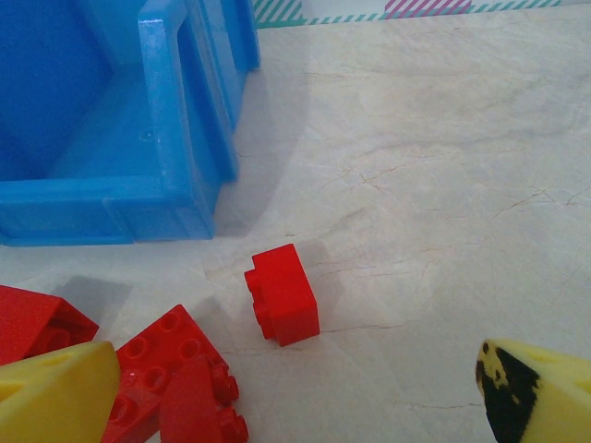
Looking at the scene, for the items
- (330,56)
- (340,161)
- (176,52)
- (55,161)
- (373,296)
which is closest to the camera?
(176,52)

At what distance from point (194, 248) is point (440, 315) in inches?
5.16

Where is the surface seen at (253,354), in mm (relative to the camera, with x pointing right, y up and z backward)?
(-17, -59, -163)

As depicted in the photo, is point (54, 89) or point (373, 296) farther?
point (54, 89)

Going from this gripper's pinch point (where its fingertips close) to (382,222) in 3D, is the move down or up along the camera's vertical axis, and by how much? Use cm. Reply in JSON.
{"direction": "up", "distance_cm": 3.5}

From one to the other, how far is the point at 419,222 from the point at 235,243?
0.102 meters

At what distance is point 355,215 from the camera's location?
206mm

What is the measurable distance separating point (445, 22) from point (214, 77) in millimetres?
268

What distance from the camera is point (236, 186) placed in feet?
0.754

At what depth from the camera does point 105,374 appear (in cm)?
8.8

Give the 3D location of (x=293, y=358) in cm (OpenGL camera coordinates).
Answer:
(0.1, -6.0, -16.0)

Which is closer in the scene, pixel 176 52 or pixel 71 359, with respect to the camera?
pixel 71 359

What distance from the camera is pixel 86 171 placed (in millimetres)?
251

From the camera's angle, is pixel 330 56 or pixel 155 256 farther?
pixel 330 56

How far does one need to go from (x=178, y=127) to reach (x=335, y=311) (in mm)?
107

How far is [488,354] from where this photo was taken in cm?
8.8

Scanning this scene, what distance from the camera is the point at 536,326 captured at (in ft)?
0.515

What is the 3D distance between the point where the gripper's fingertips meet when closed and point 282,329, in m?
0.057

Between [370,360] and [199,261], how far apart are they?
3.99 inches

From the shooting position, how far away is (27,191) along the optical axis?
0.532ft

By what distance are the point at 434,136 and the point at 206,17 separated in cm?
15.8

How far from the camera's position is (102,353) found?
87 mm

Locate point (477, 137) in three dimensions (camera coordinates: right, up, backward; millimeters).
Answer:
(122, 55, -235)

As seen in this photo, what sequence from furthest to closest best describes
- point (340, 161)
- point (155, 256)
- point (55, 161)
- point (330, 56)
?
point (330, 56), point (55, 161), point (340, 161), point (155, 256)

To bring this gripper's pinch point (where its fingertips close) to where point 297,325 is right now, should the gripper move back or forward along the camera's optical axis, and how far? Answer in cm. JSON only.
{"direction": "forward", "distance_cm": 5.8}

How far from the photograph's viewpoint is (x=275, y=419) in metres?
0.145

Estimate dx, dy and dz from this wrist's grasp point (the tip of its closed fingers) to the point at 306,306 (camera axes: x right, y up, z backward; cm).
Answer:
(0.4, 0.2, -4.9)
